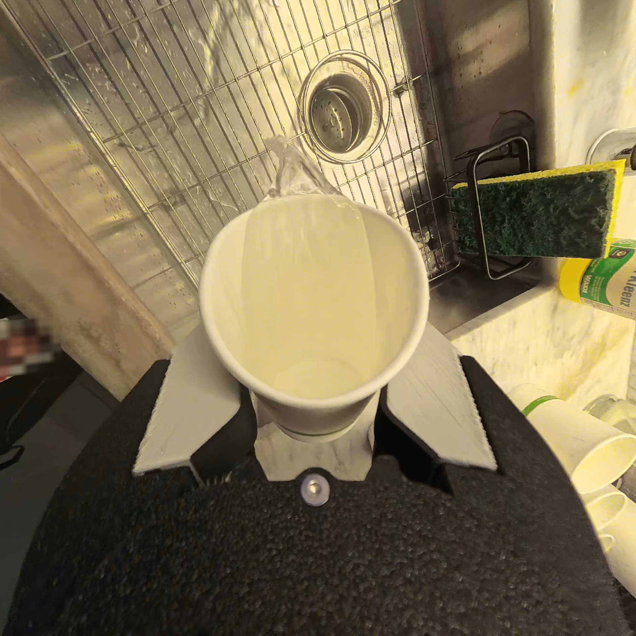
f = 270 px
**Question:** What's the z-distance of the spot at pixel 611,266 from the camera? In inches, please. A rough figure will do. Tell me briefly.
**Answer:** Looking through the camera, the spot at pixel 611,266 is about 11 inches away.

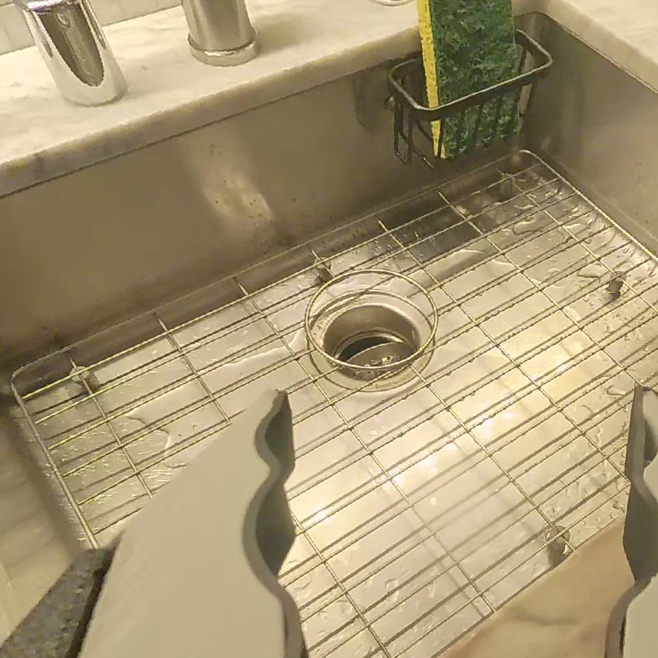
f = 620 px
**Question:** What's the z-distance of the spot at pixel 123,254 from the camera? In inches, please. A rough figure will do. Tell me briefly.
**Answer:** Looking through the camera, the spot at pixel 123,254 is about 23 inches away.

